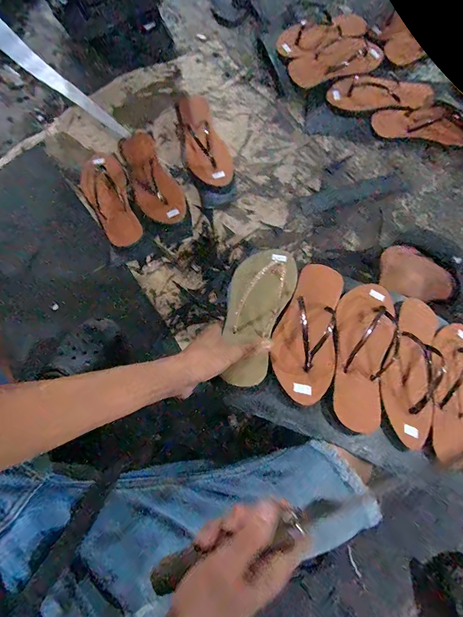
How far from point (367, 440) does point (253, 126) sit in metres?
0.669

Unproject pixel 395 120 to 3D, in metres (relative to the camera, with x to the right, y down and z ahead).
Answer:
(0.368, -0.420, 0.734)

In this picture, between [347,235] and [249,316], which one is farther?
[347,235]

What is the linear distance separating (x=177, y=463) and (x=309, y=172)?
0.611 m

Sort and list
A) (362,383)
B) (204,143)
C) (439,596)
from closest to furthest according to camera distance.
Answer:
(362,383) < (439,596) < (204,143)

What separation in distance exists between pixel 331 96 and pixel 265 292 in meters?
0.535

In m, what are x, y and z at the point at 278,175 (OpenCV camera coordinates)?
(0.100, -0.287, 0.706)

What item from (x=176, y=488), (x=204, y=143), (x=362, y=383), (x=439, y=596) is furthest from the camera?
(x=204, y=143)

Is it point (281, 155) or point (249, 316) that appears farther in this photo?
point (281, 155)

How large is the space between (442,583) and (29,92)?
4.240ft

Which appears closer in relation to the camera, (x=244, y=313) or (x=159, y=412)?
(x=159, y=412)

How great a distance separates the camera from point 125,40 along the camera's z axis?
2.799ft

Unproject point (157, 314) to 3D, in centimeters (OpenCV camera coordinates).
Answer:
(-14.8, 1.2, 65.4)

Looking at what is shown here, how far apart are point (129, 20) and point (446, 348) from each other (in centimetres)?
104.4

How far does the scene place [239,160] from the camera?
718mm

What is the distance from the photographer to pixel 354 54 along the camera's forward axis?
72.4cm

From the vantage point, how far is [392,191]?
2.354 ft

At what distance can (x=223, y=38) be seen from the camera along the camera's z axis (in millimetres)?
794

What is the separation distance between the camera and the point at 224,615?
0.262 m

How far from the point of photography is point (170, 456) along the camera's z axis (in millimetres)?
423

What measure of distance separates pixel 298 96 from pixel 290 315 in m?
0.555

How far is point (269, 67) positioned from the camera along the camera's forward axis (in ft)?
2.522

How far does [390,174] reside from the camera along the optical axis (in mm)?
727
